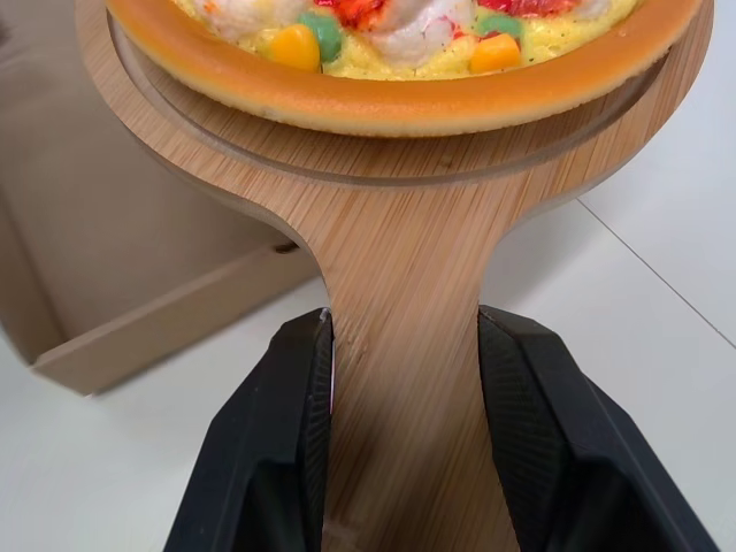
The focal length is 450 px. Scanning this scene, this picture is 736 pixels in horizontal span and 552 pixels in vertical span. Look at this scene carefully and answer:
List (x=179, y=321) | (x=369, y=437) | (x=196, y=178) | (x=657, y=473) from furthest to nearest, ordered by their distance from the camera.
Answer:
(x=179, y=321) > (x=196, y=178) > (x=369, y=437) > (x=657, y=473)

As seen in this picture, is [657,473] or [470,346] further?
[470,346]

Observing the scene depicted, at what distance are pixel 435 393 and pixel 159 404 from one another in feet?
0.444

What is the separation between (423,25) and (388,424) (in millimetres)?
93

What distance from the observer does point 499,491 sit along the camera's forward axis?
0.083 metres

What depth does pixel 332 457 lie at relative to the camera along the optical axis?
86 millimetres

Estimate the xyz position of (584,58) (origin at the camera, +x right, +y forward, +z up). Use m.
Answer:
(0.048, 0.099, 0.049)

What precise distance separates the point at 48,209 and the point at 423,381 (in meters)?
0.207

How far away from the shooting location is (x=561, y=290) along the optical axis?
22.4 cm

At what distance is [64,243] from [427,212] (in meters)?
0.181

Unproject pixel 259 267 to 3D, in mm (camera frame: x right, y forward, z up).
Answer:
(-43, 176, 4)

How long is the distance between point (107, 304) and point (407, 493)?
165mm

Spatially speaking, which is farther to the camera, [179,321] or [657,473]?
[179,321]

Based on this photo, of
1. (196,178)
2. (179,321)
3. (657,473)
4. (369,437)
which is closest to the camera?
(657,473)

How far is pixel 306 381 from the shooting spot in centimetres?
6.8

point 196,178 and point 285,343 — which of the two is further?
point 196,178

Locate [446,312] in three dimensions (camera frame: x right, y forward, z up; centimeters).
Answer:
(1.6, 9.5, -0.7)

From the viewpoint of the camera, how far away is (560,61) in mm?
98

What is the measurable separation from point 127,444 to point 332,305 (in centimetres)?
12.7

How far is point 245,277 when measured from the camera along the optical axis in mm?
177

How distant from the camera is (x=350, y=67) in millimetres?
110

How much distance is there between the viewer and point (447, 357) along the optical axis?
0.091 meters

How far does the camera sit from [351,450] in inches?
3.39
